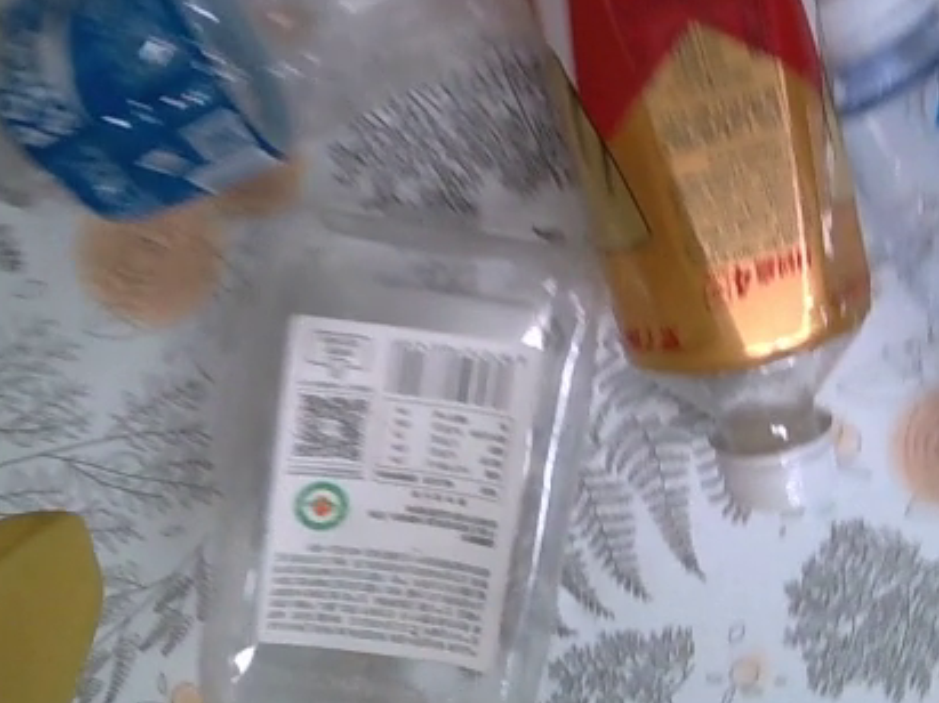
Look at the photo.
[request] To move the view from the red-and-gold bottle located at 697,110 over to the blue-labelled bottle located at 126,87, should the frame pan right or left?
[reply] left
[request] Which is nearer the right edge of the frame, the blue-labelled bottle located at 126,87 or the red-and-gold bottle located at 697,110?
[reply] the red-and-gold bottle
